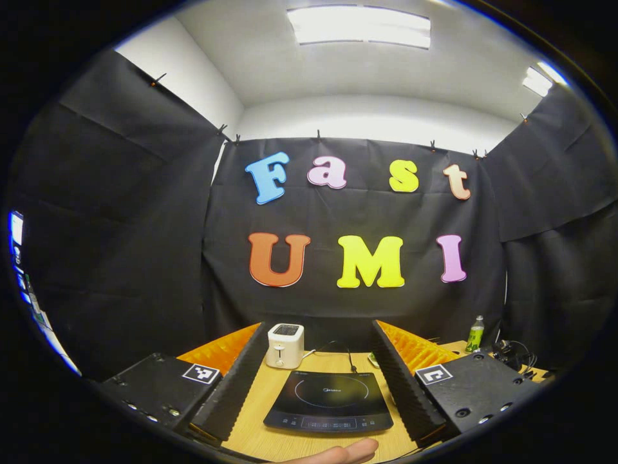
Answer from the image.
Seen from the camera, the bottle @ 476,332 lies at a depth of 50.4 centimetres.
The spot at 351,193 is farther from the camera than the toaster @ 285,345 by 48.8 centimetres.
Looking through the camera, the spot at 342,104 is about 178.6 centimetres away.
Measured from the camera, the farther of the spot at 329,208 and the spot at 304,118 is the spot at 304,118.
